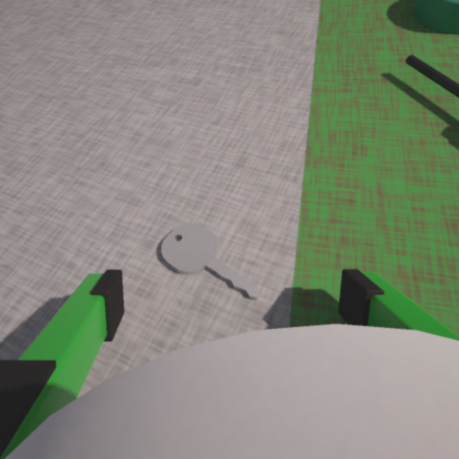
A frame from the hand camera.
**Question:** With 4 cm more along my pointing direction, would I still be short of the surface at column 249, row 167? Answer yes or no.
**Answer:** Yes

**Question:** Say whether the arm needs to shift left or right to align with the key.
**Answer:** For the key, it's left.

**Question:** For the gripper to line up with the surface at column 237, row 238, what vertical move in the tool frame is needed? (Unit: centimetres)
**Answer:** It's 1.1 cm up.

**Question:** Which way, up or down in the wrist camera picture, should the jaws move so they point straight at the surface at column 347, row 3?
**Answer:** That's a move up.

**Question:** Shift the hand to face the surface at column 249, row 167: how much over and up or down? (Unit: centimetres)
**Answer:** That's 1.5 cm right and 4.2 cm up.

